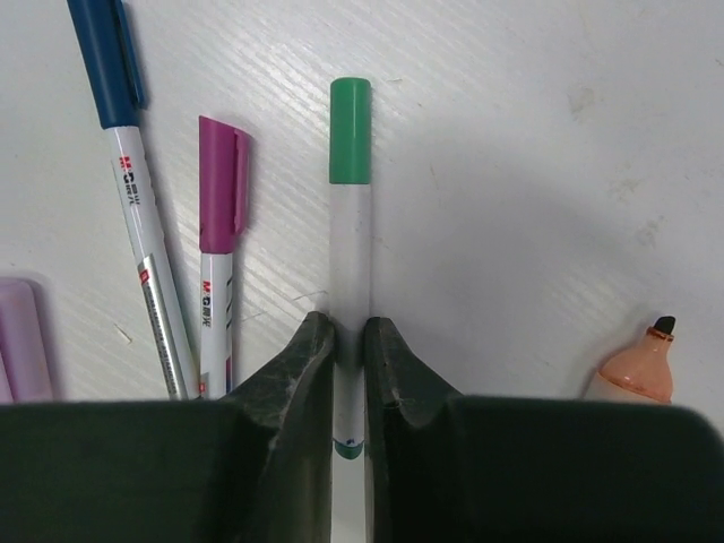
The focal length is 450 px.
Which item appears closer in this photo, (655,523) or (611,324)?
(655,523)

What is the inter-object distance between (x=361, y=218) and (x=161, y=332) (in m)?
0.077

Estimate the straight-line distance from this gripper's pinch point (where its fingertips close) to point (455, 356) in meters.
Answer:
0.037

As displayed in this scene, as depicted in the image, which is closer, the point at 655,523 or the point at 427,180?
the point at 655,523

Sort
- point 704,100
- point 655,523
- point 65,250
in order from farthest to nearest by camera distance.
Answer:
point 65,250 → point 704,100 → point 655,523

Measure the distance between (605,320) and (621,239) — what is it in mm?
27

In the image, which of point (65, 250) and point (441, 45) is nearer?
point (441, 45)

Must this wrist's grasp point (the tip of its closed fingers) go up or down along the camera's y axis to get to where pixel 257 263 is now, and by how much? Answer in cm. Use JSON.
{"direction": "up", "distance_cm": 2.0}

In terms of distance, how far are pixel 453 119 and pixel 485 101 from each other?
1.1 cm

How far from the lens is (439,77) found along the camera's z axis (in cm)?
13.3

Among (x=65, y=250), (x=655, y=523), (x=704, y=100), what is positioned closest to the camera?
(x=655, y=523)

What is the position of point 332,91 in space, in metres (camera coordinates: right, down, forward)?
(-0.008, -0.052, 0.130)

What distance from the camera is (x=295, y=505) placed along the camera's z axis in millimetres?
63

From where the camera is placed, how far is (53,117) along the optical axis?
14.3cm

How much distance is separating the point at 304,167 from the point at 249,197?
2.1cm

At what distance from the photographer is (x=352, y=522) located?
0.167m

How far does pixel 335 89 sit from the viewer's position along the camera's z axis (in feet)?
0.424

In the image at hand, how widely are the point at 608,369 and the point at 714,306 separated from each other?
1.57 inches

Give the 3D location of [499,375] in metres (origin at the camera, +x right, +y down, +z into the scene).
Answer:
(0.048, 0.036, 0.151)

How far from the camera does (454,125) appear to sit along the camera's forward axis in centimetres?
13.6

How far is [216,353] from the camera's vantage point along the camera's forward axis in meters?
0.148

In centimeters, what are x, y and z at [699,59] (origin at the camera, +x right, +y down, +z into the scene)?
(9.9, -6.1, 12.8)

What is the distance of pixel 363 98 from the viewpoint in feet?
0.424

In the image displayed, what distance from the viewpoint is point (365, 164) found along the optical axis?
0.133 meters

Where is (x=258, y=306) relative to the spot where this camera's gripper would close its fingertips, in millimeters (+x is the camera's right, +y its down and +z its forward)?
(-32, -6, 3)

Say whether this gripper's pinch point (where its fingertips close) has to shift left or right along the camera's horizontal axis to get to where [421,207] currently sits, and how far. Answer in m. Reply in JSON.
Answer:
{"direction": "right", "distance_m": 0.022}

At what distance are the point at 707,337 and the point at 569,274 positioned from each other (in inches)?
1.99
